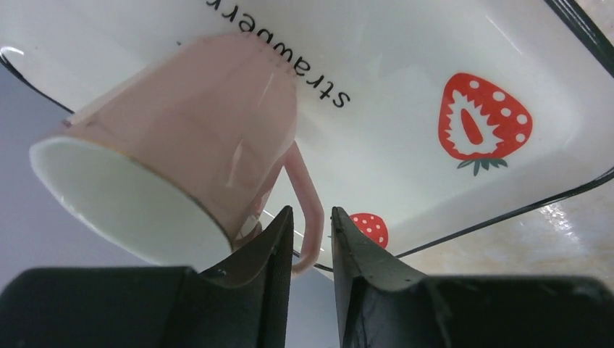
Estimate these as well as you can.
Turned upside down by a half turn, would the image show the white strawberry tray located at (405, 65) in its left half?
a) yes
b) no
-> a
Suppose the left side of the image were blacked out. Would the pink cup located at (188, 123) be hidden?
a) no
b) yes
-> b
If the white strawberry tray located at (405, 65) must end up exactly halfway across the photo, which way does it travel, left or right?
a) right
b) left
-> b
